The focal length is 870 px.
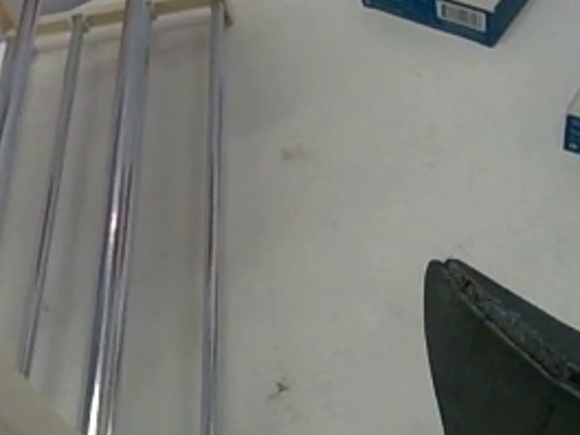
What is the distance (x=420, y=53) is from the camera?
62.5cm

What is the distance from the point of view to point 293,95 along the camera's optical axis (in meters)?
0.624

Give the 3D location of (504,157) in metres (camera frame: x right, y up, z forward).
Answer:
(0.135, 0.039, 0.560)

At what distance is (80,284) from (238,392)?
136mm

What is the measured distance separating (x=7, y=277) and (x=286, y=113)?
0.735 feet

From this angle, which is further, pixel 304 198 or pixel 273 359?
pixel 304 198

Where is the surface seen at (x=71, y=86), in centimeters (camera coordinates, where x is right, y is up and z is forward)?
(-16.8, 10.0, 65.0)

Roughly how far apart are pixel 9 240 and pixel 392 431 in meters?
0.293

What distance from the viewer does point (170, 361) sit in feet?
1.698

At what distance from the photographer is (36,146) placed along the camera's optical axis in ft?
2.098

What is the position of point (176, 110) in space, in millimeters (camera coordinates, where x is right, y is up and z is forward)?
(-84, 79, 636)

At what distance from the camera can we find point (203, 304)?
1.751ft

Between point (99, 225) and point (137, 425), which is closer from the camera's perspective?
point (137, 425)

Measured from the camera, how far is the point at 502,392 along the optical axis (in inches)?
4.40

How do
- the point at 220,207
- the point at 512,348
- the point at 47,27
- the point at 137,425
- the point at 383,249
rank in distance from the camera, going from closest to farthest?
1. the point at 512,348
2. the point at 137,425
3. the point at 383,249
4. the point at 220,207
5. the point at 47,27

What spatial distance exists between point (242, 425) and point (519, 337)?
396mm

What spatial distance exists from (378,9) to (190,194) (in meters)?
0.209

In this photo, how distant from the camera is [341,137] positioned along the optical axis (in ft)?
1.948

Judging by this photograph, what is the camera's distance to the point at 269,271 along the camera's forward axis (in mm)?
543

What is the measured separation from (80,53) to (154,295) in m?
0.227

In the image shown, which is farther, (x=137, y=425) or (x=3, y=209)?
(x=3, y=209)

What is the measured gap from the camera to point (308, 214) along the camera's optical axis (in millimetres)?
562

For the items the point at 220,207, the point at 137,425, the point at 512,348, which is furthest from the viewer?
the point at 220,207
